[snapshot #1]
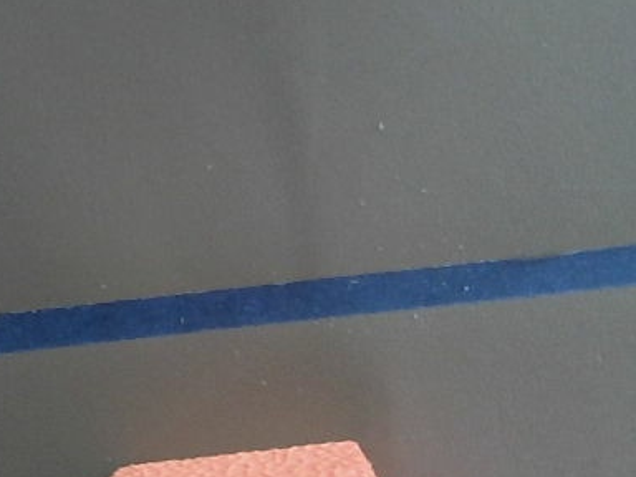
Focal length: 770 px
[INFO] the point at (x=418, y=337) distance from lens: 190 millimeters
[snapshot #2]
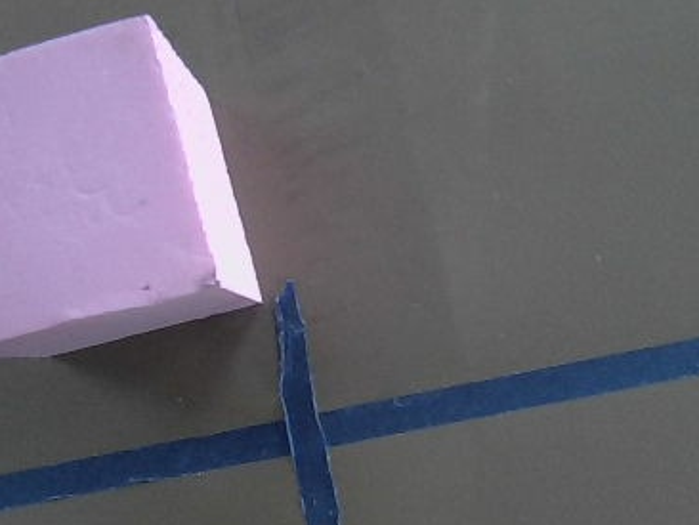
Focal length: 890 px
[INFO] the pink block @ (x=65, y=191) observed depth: 188 millimeters
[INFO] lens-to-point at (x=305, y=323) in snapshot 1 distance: 189 millimeters
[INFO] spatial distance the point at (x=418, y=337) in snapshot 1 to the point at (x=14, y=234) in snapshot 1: 103 millimeters
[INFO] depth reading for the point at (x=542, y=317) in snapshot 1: 193 millimeters
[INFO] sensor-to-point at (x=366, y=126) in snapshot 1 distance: 192 millimeters
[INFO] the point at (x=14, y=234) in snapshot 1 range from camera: 185 millimeters
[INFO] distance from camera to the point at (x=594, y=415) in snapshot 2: 235 millimeters
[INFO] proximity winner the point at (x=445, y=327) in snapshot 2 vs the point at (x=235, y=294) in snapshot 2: The point at (x=235, y=294) in snapshot 2
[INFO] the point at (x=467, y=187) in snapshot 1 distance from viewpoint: 193 millimeters
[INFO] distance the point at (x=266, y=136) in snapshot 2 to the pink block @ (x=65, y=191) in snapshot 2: 73 millimeters
